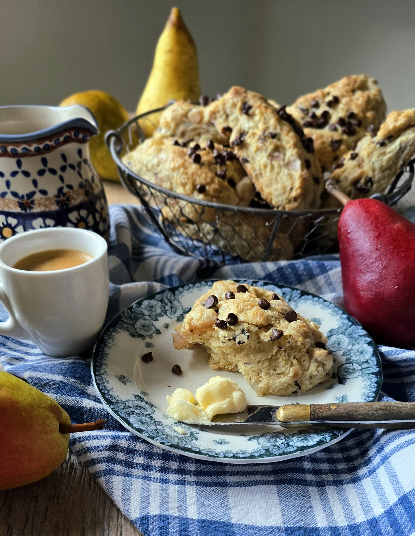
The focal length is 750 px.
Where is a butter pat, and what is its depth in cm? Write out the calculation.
Location: (206, 401)
Edge pixels: (168, 410), (244, 393)
Size in pixels = sqrt((244 - 168)^2 + (410 - 393)^2) = 78 px
Real size ≈ 4.6 cm
Distance from the camera = focal length * real size / size in pixels = 750 * 4.6 / 78 = 44.2 cm
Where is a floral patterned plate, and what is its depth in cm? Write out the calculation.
Location: (157, 378)
Edge pixels: (93, 372), (380, 382)
Size in pixels = sqrt((380 - 93)^2 + (382 - 372)^2) = 287 px
Real size ≈ 18.0 cm
Distance from the camera = focal length * real size / size in pixels = 750 * 18.0 / 287 = 47.0 cm
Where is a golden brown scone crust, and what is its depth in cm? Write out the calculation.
Location: (256, 341)
Edge pixels: (190, 312), (331, 373)
Size in pixels = sqrt((331 - 190)^2 + (373 - 312)^2) = 154 px
Real size ≈ 9.6 cm
Distance from the camera = focal length * real size / size in pixels = 750 * 9.6 / 154 = 46.8 cm
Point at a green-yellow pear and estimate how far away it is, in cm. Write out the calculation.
Location: (171, 71)
Edge pixels: (151, 135), (179, 10)
Size in pixels = sqrt((179 - 151)^2 + (135 - 10)^2) = 128 px
Real size ≈ 13.7 cm
Distance from the camera = focal length * real size / size in pixels = 750 * 13.7 / 128 = 80.3 cm
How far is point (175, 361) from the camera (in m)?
0.489
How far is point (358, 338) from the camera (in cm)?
49.0
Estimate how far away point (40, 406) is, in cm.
40.6
